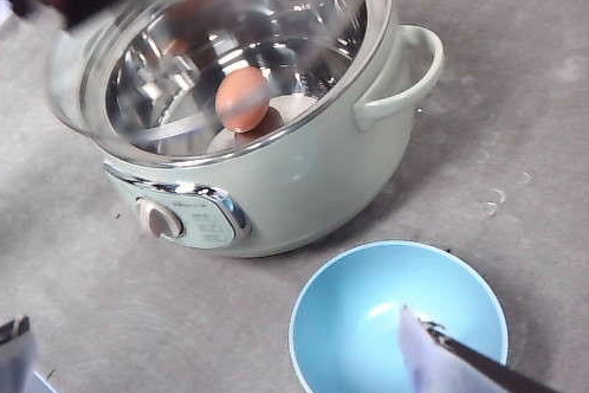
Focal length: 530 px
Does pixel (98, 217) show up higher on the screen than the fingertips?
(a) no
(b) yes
b
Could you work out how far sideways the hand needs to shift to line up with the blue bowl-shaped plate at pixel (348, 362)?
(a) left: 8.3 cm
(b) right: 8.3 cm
b
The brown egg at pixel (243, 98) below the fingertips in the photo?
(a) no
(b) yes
a
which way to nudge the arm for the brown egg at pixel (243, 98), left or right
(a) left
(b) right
b
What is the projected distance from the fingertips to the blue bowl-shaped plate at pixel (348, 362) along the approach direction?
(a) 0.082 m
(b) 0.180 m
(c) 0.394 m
b
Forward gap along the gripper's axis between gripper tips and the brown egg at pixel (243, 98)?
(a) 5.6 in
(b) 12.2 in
b
